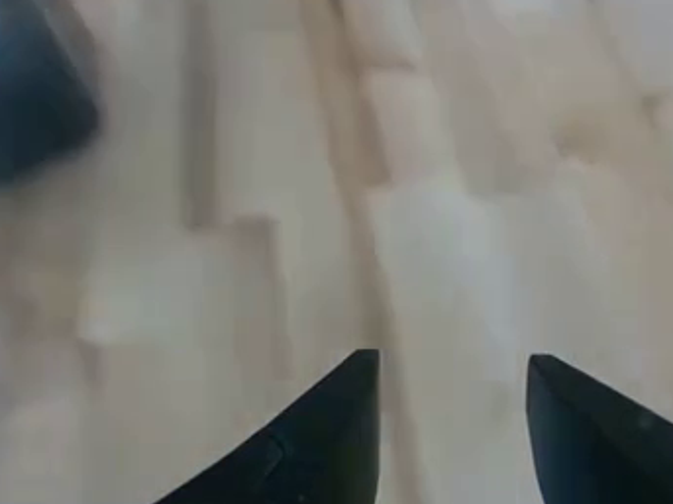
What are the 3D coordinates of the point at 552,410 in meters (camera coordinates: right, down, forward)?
(0.031, 0.023, 0.087)

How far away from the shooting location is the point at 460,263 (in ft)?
0.843

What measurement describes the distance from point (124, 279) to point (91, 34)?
191 mm

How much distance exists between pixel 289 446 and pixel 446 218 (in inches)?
8.19

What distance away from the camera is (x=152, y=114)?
13.87 inches

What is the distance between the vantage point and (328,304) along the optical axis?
26.2 centimetres

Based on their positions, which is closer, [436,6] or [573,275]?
[573,275]

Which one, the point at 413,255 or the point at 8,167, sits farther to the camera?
the point at 8,167

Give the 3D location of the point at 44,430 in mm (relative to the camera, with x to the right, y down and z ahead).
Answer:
(-116, 71, 263)

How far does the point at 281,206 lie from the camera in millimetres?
296

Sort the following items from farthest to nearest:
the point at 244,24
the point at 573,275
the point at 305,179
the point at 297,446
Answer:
the point at 244,24, the point at 305,179, the point at 573,275, the point at 297,446

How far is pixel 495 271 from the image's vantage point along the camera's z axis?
0.822 ft

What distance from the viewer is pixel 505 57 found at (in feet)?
1.030

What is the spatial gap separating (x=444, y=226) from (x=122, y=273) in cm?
14.6

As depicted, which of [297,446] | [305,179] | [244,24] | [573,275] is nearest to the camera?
[297,446]

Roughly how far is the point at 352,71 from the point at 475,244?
12.7cm

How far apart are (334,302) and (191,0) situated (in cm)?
24.2

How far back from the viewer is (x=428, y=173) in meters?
0.286

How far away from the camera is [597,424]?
0.074 meters

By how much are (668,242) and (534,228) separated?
52mm

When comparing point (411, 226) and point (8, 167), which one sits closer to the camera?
point (411, 226)

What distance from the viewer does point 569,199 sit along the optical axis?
26.0cm

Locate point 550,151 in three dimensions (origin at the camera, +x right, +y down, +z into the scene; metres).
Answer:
(0.095, -0.045, 0.276)
